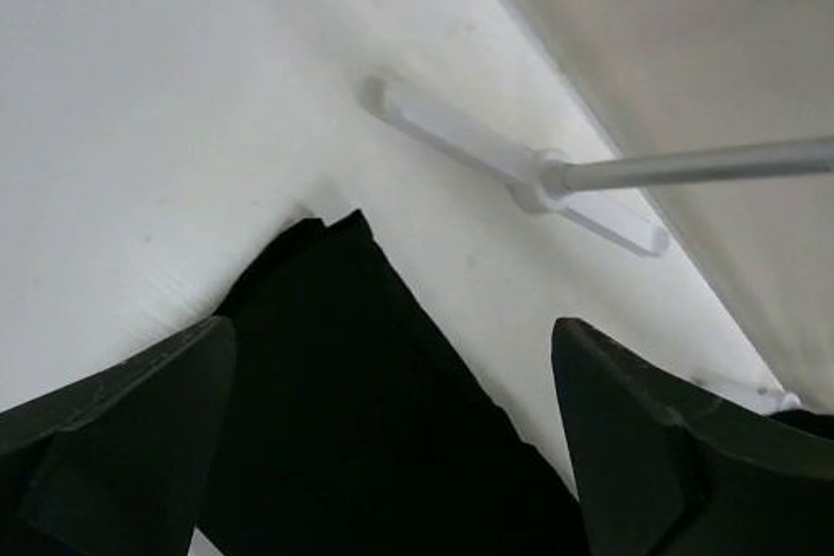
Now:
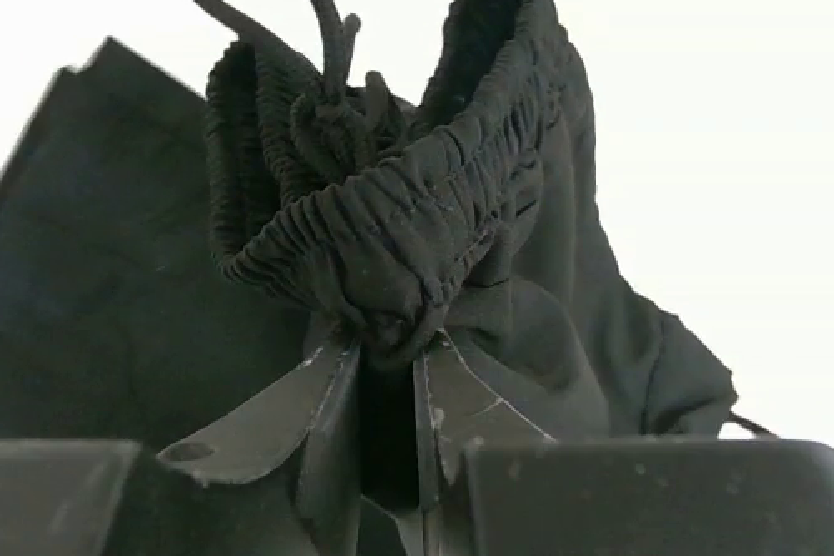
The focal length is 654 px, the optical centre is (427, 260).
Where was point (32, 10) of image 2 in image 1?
[142, 192]
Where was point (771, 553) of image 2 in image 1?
on the gripper
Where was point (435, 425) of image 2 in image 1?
on the gripper
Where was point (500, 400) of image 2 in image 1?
on the gripper
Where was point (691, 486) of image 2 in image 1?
on the gripper
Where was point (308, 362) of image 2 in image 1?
on the gripper
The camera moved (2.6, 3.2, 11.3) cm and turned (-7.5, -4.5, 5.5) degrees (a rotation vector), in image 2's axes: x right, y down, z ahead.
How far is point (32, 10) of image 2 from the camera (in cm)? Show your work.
Same point in image 1: (142, 192)
Lens distortion: small
Corrected for the turn = (142, 192) rotated by (7.5, 4.5, -5.5) degrees = (187, 133)
Disparity in x = 187 − 32 = 155 px
Pixels from centre = 187 − 427 = -240 px
Depth = (focal length × move right − pixels from centre × move ahead) ÷ disparity = (654 × 2.6 − (-240) × 11.3) ÷ 155 = (1700.4 − (-2712)) ÷ 155 = 4412.4 ÷ 155 = 28.5 cm
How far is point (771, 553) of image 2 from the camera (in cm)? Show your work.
Same point in image 1: it moves with the camera, so can't triangulate
Depth by eye ≈ 3.0 cm
